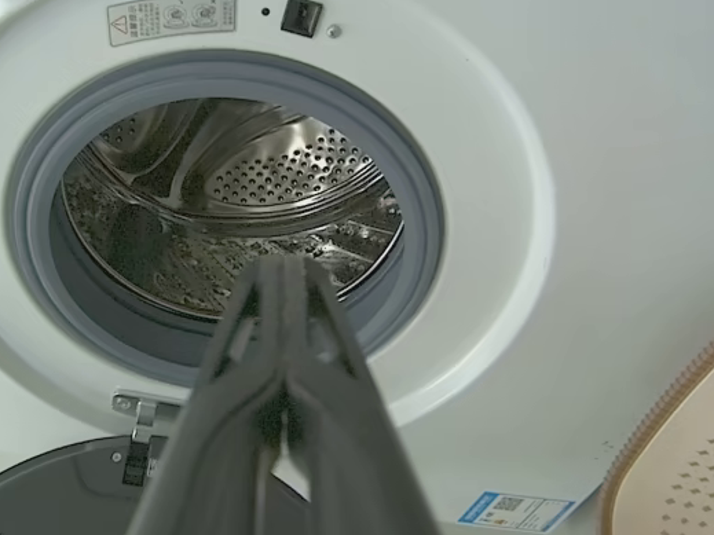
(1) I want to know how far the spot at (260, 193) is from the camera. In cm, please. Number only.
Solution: 94.6
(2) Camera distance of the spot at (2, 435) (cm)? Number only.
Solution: 64.2
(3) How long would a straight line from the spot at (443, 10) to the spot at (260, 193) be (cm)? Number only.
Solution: 57.7
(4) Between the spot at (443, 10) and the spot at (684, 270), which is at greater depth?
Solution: spot at (684, 270)
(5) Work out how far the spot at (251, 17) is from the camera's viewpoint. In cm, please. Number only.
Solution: 41.3
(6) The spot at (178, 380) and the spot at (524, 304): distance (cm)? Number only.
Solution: 31.5
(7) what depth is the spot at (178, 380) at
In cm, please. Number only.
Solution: 62.5
